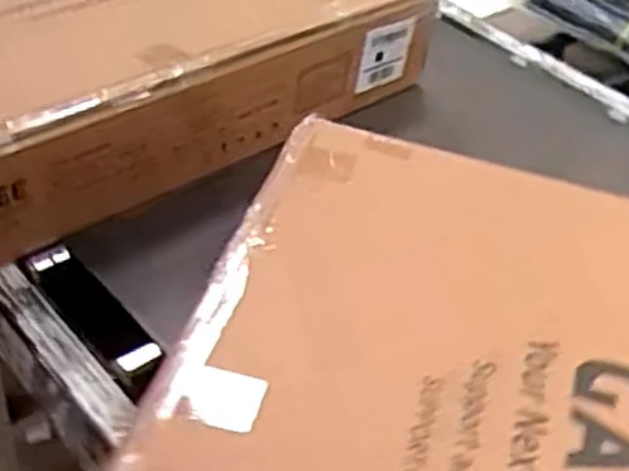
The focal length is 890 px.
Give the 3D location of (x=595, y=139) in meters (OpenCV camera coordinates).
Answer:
(0.471, -0.161, 1.538)

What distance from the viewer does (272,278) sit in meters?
1.00

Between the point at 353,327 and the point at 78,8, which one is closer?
the point at 353,327

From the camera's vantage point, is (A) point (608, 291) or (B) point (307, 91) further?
(B) point (307, 91)

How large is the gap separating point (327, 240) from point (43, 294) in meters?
0.34

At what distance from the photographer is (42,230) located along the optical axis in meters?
1.03

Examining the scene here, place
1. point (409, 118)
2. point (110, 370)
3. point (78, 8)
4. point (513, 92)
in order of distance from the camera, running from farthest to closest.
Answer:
1. point (513, 92)
2. point (409, 118)
3. point (78, 8)
4. point (110, 370)

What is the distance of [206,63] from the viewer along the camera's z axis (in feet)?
3.61

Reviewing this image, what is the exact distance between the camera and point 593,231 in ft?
3.31

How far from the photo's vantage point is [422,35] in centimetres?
141.7

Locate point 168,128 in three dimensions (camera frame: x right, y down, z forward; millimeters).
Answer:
(-183, -134, 1108)

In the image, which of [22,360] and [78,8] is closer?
[22,360]

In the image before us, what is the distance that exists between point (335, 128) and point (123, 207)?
0.944 ft

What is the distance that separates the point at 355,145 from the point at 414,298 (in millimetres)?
189

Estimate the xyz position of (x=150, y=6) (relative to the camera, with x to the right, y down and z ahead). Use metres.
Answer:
(-0.222, -0.310, 1.204)

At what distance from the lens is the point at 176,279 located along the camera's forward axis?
3.679 feet

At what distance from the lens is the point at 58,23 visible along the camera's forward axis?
3.834 ft

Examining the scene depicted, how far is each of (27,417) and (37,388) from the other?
439 mm

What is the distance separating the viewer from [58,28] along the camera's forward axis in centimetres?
116.8

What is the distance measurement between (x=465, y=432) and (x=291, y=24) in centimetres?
67.2

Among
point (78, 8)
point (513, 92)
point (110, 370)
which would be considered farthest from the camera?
point (513, 92)

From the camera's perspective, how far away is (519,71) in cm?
162.1

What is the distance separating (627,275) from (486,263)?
0.489 feet
